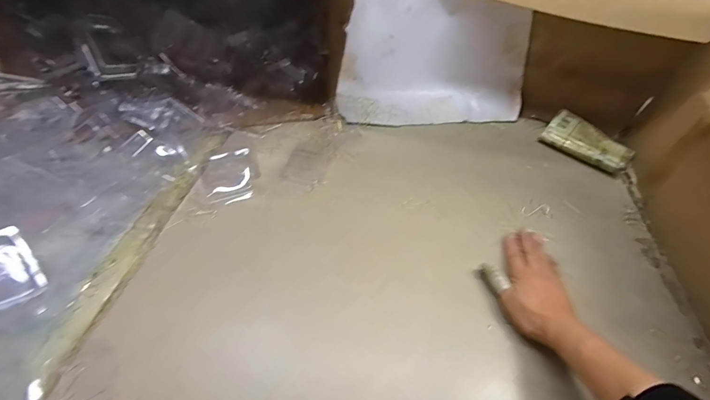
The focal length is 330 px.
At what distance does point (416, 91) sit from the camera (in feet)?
2.395

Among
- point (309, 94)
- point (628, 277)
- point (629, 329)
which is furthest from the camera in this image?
point (309, 94)

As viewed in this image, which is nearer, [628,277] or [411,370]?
[411,370]

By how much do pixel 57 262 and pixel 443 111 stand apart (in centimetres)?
70.5

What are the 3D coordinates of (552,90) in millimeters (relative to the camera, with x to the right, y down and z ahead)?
(408, -227, 687)

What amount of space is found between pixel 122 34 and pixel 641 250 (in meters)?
0.881

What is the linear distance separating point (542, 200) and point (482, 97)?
0.888ft

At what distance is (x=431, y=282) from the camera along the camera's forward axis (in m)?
0.446

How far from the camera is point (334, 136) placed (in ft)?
2.088

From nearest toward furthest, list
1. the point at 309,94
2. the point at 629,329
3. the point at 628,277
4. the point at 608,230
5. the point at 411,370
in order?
the point at 411,370
the point at 629,329
the point at 628,277
the point at 608,230
the point at 309,94

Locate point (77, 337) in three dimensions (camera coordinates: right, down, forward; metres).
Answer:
(-0.314, 0.155, 0.381)

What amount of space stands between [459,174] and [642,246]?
293mm

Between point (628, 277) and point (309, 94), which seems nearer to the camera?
point (628, 277)

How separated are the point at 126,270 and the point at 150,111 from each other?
10.17 inches

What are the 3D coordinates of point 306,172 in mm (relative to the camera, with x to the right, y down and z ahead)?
(-83, -47, 564)

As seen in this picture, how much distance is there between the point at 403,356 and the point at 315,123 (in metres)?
0.450

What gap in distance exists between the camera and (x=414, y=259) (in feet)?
1.535

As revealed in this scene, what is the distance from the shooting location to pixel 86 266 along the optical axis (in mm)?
433

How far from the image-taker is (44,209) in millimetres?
476

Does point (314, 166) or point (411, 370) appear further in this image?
point (314, 166)

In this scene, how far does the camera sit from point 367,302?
1.407ft

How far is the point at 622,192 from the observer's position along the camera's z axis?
1.910 ft

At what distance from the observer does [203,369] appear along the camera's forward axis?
37.7 centimetres
